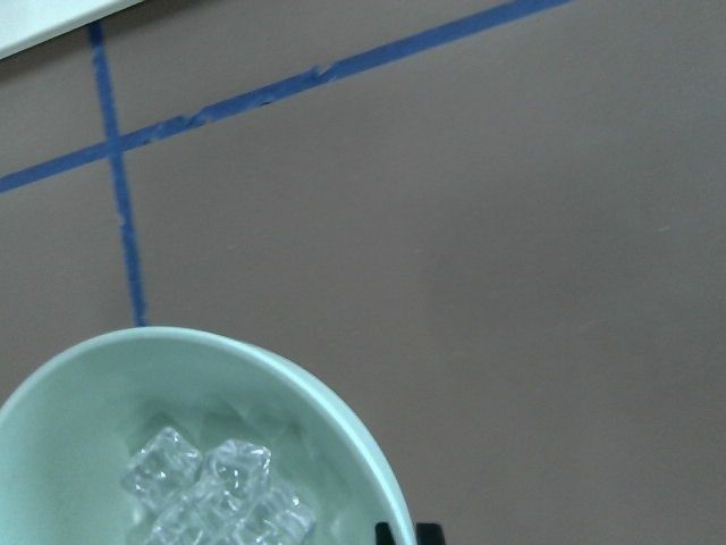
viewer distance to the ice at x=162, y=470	18 cm
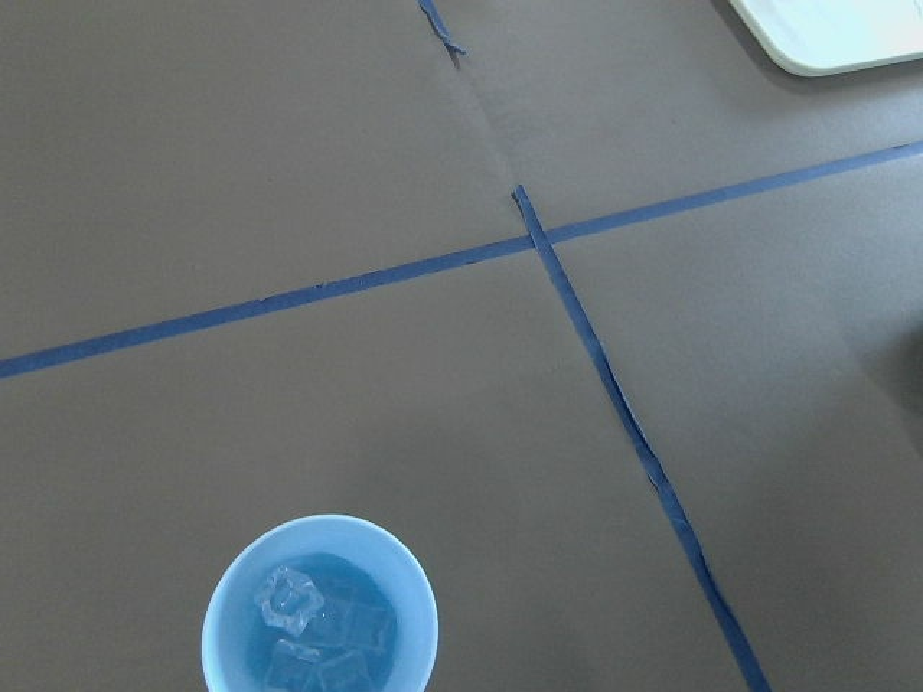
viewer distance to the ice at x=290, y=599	26 cm
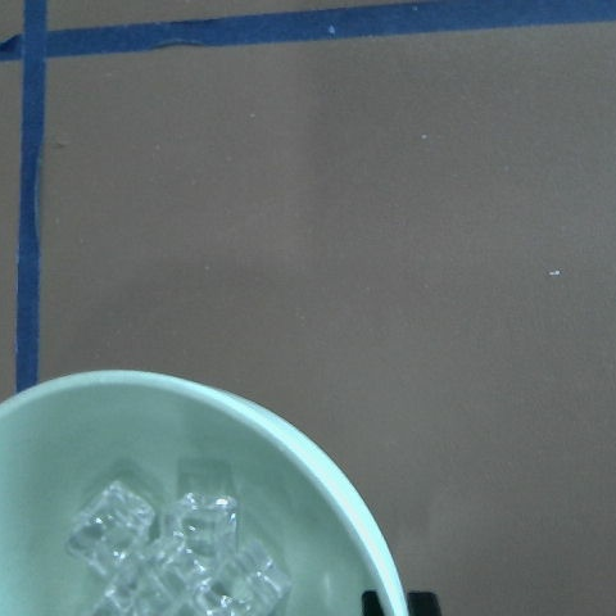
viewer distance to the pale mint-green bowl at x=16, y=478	17 cm
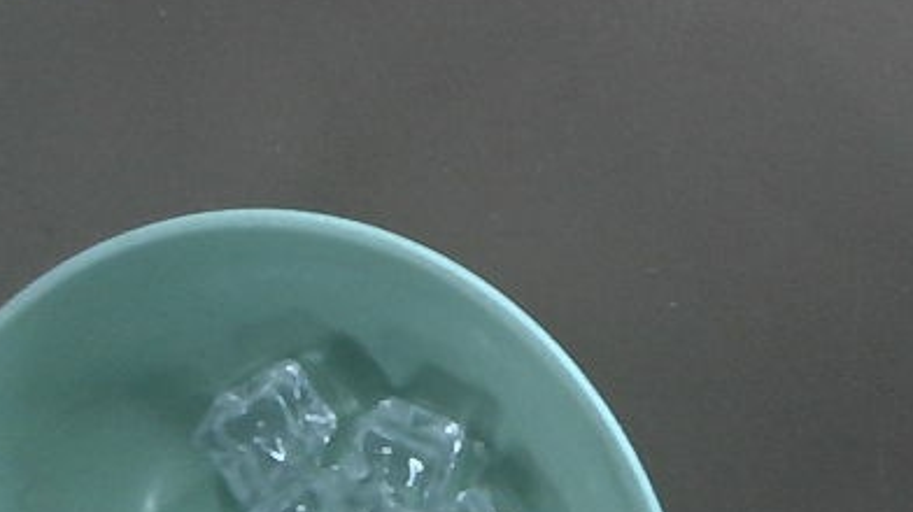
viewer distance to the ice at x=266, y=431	21 cm
